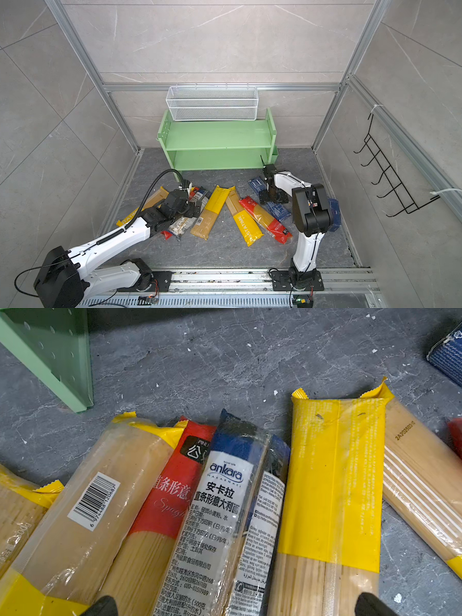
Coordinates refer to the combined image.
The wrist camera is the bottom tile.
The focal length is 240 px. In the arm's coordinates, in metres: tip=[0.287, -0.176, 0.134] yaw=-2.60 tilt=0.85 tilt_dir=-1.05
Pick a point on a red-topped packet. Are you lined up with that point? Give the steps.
Red-topped packet: pixel (169, 500)
Where the gripper would land if it went straight down: (231, 597)
Error right in the picture ≈ -0.052 m
Error up in the picture ≈ 0.070 m
Picture right, in the arm's axes = (cos(yaw), sin(yaw)) = (cos(-2.60), sin(-2.60)) = (-0.857, -0.516)
Picture up, in the arm's axes = (-sin(yaw), cos(yaw)) = (0.516, -0.857)
Move = error right × picture right + error up × picture up = -0.052 × (-0.857, -0.516) + 0.070 × (0.516, -0.857) = (0.081, -0.033) m
Target = tip + move = (0.287, -0.176) + (0.081, -0.033) = (0.368, -0.209) m
Length of the move = √(0.081² + (-0.033)²) = 0.087 m
Lined up (within 0.02 m)? 0.087 ≥ 0.02, so no
